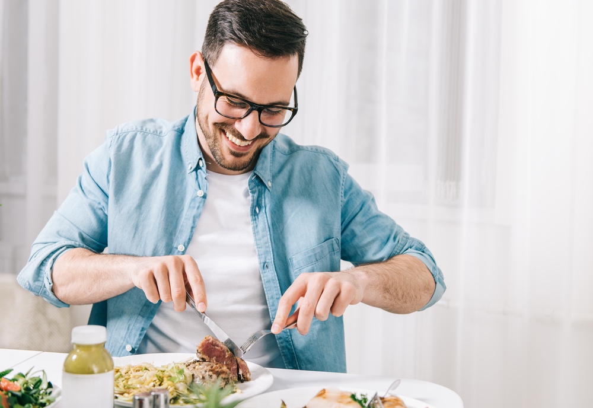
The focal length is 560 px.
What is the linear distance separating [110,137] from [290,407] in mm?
935

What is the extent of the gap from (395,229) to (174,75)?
3.91 ft

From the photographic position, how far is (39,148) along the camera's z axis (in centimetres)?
235

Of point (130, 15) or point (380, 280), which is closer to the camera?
point (380, 280)

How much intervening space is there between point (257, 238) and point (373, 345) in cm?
92

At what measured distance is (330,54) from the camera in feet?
6.88

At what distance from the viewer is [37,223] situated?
2.35 metres

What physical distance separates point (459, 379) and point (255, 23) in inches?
58.4

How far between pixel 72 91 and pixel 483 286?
70.8 inches

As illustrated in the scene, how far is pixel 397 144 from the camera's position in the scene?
82.1 inches

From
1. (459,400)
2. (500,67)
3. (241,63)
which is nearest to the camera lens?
(459,400)

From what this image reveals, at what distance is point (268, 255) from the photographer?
1.44m

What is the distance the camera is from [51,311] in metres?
1.98

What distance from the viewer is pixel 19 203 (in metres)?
2.41

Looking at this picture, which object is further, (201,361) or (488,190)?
(488,190)

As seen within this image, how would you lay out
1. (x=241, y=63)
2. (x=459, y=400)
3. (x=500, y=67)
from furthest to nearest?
(x=500, y=67) → (x=241, y=63) → (x=459, y=400)

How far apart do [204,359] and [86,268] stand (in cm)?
42

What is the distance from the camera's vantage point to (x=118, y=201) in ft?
4.76

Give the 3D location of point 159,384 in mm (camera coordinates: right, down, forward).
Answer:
(-236, 312, 962)

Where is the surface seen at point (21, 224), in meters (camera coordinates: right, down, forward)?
(-1.18, 0.09, 2.40)

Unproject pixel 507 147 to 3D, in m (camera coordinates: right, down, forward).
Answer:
(0.76, -0.20, 2.00)

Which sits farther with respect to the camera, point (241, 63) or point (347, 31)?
point (347, 31)

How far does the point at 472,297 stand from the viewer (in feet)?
6.71
